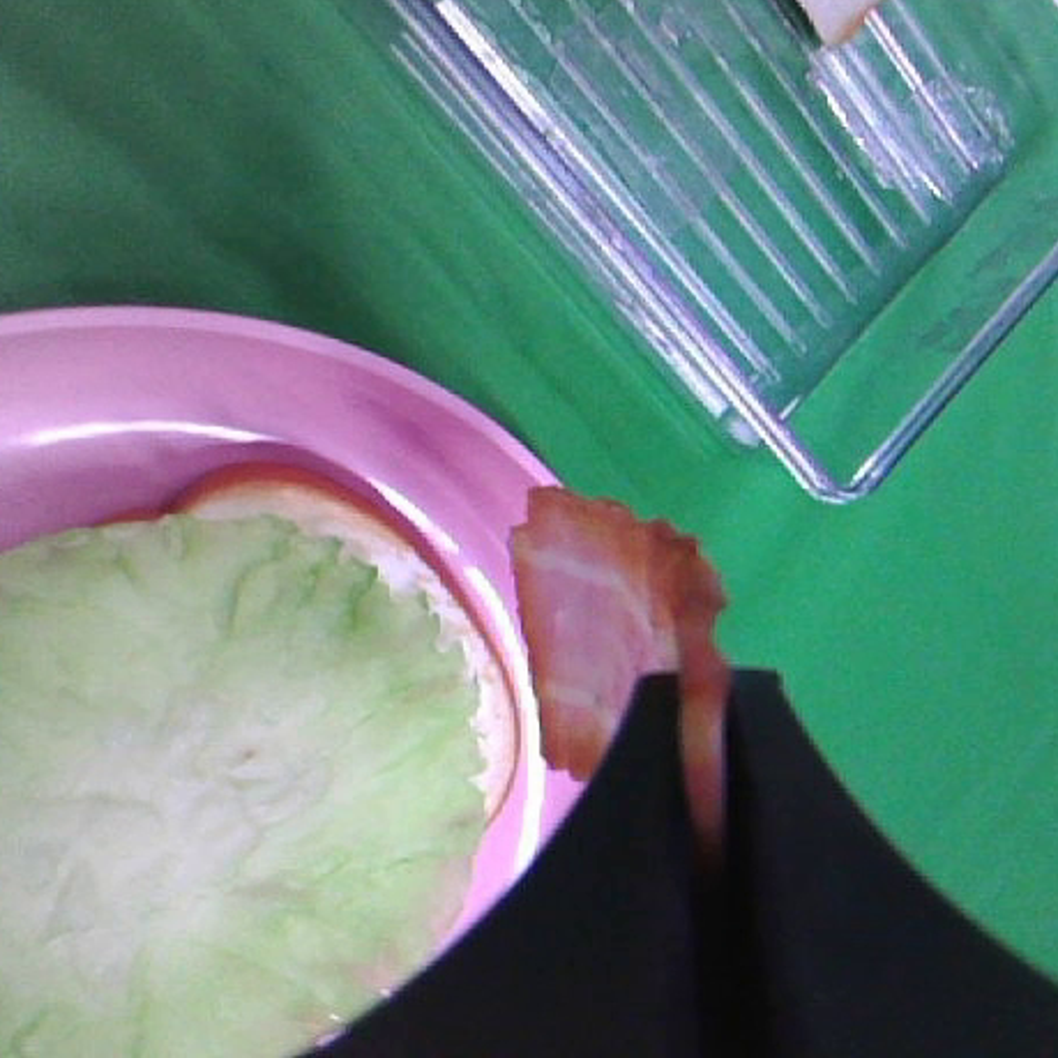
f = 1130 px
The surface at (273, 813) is 2.8 cm above the table.
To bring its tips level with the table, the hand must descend 15.3 cm.
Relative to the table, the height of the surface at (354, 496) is 1.9 cm.
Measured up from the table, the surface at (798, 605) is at 0.0 cm.
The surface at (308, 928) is 2.8 cm above the table.
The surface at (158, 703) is 2.9 cm above the table.
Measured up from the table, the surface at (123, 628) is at 3.0 cm.
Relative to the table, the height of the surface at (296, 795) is 2.8 cm.
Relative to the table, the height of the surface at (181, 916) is 2.8 cm.
